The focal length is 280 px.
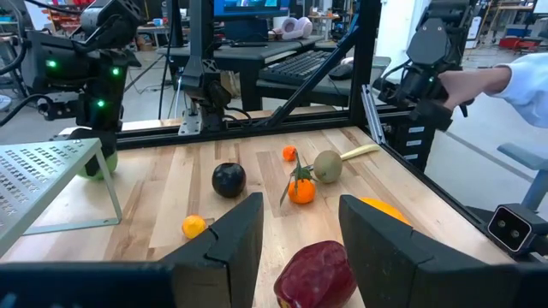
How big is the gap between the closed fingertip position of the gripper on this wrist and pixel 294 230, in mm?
296

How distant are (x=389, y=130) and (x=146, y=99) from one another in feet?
12.202

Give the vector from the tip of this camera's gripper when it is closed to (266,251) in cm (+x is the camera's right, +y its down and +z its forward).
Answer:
(-2.3, 10.5, 25.0)

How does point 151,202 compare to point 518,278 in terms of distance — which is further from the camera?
point 151,202

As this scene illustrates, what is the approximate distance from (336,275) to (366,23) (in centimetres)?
55.7

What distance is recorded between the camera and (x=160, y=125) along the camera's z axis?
73.2 centimetres

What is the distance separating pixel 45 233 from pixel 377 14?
730 millimetres

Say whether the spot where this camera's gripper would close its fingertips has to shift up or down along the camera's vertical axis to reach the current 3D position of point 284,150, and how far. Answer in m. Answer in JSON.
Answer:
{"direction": "up", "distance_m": 0.032}

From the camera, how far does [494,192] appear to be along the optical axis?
1.822 meters

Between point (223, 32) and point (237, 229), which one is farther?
point (223, 32)

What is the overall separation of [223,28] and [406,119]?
0.782 metres

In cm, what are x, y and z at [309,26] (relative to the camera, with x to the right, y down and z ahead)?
(14.8, -58.2, 123.1)

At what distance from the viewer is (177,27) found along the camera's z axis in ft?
3.381

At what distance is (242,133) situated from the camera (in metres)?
0.672

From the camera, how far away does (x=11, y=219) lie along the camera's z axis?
0.221m

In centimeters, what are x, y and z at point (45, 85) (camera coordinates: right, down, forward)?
(-32.3, -10.0, 38.3)

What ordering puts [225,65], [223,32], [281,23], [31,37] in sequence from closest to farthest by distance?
[31,37], [225,65], [223,32], [281,23]

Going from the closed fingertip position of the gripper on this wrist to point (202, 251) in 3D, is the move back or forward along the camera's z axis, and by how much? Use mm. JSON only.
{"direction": "back", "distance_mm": 48}

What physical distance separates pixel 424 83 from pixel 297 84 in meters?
0.462

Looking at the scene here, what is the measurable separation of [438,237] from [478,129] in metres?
2.959

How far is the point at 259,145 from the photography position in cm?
63.1

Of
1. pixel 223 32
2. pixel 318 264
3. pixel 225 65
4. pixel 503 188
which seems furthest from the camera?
pixel 503 188

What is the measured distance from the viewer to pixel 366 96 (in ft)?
2.217

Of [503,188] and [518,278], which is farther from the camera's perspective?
[503,188]

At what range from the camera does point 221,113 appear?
26.04 inches

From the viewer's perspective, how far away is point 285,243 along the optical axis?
1.221 ft

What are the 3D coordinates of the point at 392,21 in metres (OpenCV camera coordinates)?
(1.434, -1.664, 3.394)
